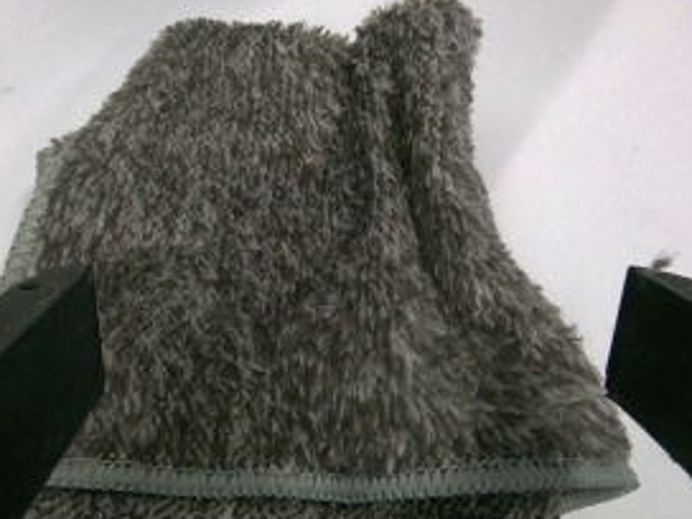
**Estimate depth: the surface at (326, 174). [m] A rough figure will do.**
0.15

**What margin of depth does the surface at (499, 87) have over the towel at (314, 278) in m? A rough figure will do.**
0.07

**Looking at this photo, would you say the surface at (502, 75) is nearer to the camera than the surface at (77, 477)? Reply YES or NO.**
NO.

